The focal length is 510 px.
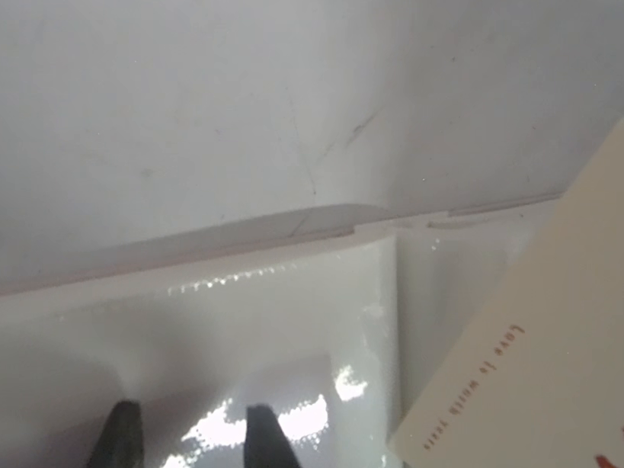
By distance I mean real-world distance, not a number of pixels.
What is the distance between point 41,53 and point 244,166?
0.049 m

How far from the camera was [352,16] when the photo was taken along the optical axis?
12.6cm

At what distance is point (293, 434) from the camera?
4.92 inches

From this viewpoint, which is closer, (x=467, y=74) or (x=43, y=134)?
(x=43, y=134)

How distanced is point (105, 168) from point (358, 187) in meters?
0.066

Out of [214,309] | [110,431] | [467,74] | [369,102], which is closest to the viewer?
[110,431]

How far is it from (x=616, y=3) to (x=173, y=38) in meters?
0.174

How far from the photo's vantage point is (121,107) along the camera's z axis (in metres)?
0.095

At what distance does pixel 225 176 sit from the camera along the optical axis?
11.2 cm

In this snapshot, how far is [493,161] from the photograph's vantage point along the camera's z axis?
167 mm

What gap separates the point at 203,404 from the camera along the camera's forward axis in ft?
0.359

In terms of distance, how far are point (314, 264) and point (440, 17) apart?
0.076 meters

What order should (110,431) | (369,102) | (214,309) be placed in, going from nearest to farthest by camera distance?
(110,431) → (214,309) → (369,102)

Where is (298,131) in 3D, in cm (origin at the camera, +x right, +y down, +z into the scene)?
(-0.4, -2.3, 12.2)

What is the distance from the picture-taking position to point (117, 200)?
99 mm

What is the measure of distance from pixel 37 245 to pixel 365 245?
0.074 meters

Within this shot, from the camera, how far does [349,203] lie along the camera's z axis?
0.135m

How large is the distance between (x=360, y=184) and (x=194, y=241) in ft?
0.154

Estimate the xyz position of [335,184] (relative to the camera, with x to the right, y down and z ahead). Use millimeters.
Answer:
(5, -12, 131)

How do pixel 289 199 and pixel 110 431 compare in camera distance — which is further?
pixel 289 199

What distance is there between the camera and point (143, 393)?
101 millimetres

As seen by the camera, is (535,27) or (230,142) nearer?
(230,142)

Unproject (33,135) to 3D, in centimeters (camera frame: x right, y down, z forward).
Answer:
(-5.2, -1.7, 8.6)
